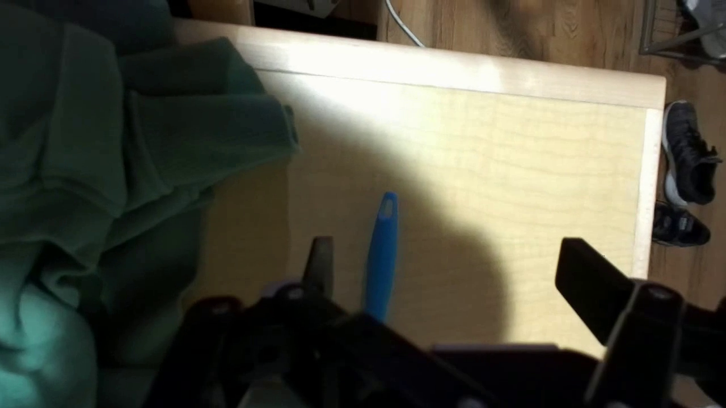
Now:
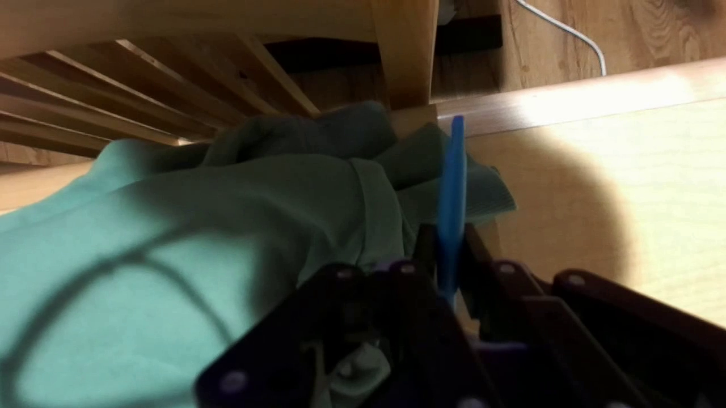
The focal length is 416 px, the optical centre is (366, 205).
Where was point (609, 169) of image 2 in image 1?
[417, 144]
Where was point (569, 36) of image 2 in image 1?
hidden
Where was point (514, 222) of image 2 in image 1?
[308, 181]
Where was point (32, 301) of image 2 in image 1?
out of view
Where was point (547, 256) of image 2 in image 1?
[339, 229]
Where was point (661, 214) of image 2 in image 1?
[458, 202]
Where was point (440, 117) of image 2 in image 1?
[242, 40]
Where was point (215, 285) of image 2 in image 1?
out of view
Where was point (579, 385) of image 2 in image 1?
on the gripper
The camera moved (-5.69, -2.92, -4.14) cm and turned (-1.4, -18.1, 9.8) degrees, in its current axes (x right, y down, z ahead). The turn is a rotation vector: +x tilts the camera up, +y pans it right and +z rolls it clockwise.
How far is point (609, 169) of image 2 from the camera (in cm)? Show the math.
In image 1: (417, 144)
Lens distortion: small
Without the rotation = (417, 144) rotated by (1.4, 18.1, -9.8) degrees = (547, 107)
Parallax in x = 547 - 609 = -62 px
Pixels from centre = 547 - 366 = 181 px
Depth = (focal length × move right - pixels from centre × move ahead) / parallax = (416 × (-5.69) - 181 × (-4.14)) / (-62) = (-2367.04 - (-749.34)) / (-62) = -1617.7 / (-62) = 26.1 cm
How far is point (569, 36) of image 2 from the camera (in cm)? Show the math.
In image 1: hidden, so can't triangulate
Depth ≈ 96.2 cm
